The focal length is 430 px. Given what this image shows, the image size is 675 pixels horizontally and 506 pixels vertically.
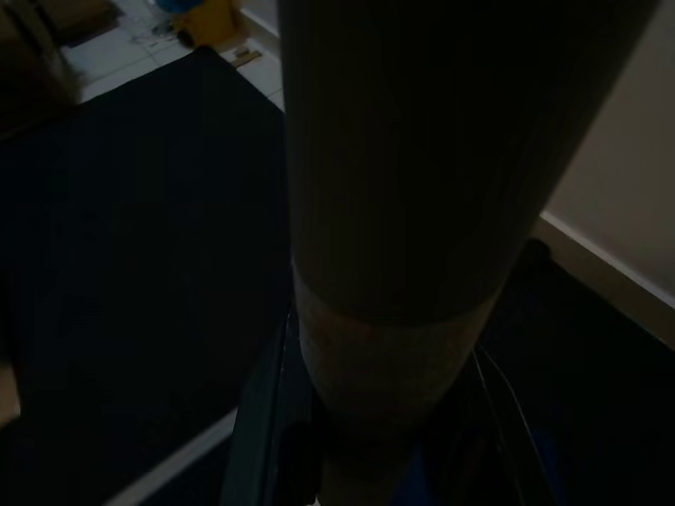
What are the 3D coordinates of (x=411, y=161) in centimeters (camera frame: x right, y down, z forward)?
(0.7, -0.8, 3.9)

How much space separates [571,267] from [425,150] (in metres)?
0.911

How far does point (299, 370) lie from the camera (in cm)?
7.1

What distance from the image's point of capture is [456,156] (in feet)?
0.128

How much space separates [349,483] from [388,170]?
0.227 ft

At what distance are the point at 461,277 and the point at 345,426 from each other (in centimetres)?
3.6

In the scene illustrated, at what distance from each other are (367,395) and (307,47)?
0.045 meters

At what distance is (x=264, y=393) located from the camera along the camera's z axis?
0.225ft

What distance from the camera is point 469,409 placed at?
0.229 feet

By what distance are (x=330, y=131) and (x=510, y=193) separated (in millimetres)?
18

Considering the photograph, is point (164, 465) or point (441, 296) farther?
point (164, 465)

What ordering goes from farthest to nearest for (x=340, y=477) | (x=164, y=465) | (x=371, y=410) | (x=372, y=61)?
(x=164, y=465)
(x=340, y=477)
(x=371, y=410)
(x=372, y=61)

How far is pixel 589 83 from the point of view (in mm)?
38

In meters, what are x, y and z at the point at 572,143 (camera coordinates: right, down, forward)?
(0.023, -0.011, 0.042)

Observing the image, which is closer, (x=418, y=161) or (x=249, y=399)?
(x=418, y=161)

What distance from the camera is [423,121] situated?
38mm

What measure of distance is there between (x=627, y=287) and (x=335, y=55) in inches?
34.88

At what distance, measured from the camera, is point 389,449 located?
2.85 inches

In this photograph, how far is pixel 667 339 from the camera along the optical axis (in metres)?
0.744

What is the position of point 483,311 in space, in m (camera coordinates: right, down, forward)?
(0.020, 0.008, 0.057)

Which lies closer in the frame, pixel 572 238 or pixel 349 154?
pixel 349 154

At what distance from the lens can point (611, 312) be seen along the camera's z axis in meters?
0.792

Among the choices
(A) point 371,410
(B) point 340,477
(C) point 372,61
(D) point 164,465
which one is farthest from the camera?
(D) point 164,465
